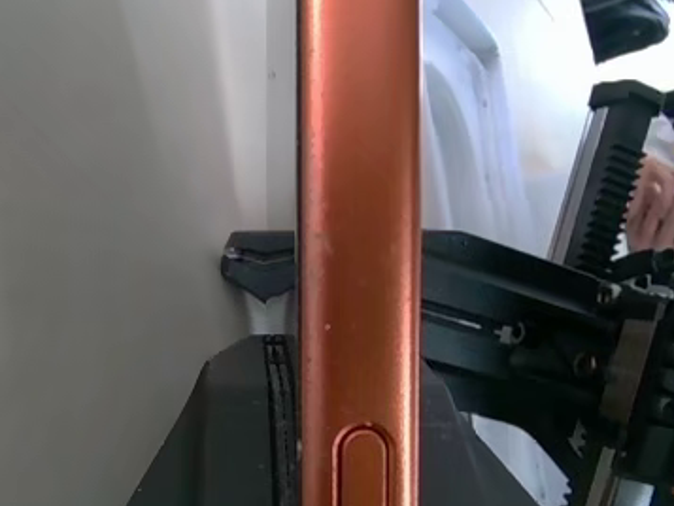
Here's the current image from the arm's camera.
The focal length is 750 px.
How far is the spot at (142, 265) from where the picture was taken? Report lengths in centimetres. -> 11.1 centimetres
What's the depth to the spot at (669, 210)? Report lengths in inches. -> 35.3 inches
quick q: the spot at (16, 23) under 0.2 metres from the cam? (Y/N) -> Y
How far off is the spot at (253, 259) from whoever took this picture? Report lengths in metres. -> 0.125 metres
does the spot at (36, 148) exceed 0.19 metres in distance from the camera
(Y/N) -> N
